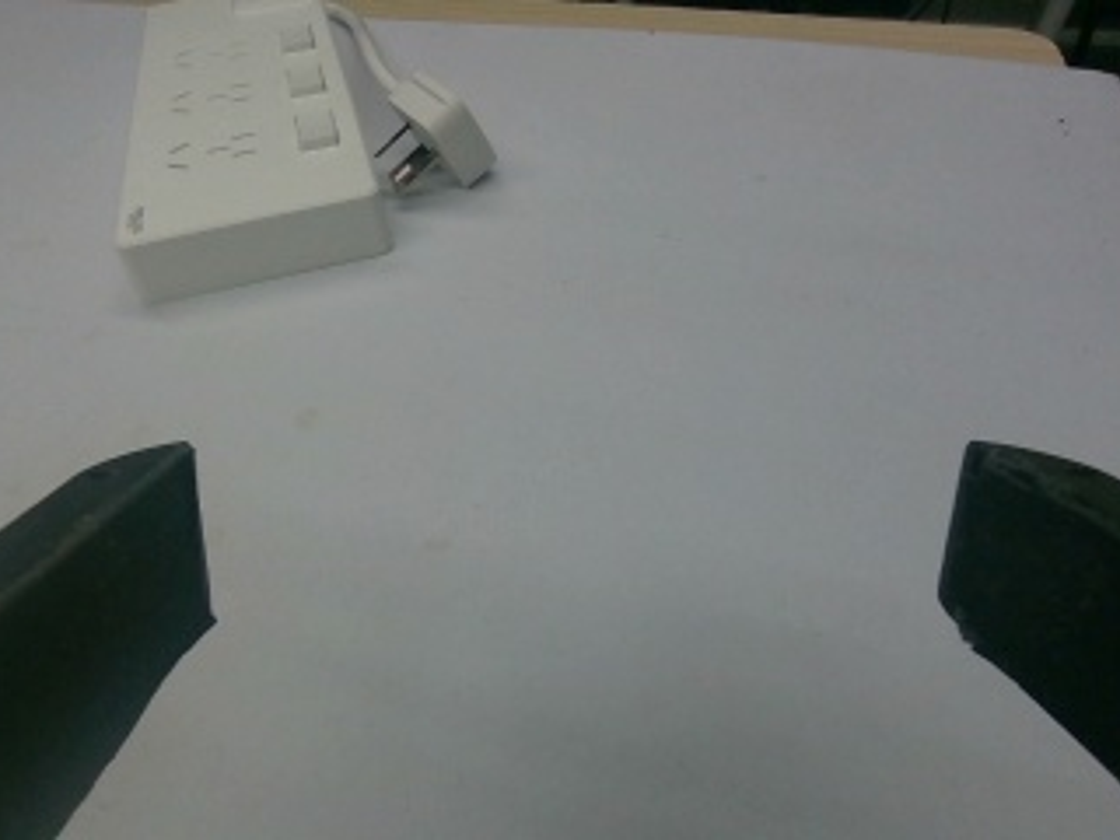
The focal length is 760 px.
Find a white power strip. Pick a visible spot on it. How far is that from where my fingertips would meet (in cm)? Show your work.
Where the fingertips would meet: at (559, 463), depth ~ 11.2 cm
White power strip: at (250, 204), depth ~ 24.7 cm
Forward = object depth - fingertip depth = 24.7 - 11.2 = 13.5 cm
Right of the fingertips ~ -9.0 cm
Down from the fingertips ~ -7.6 cm
Straight-line distance = sqrt(forward**2 + right**2 + down**2) = sqrt(13.5**2 + (-9.0)**2 + (-7.6)**2) = 17.9 cm
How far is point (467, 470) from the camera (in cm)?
19.8
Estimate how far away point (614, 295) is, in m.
0.242
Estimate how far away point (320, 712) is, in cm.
15.7
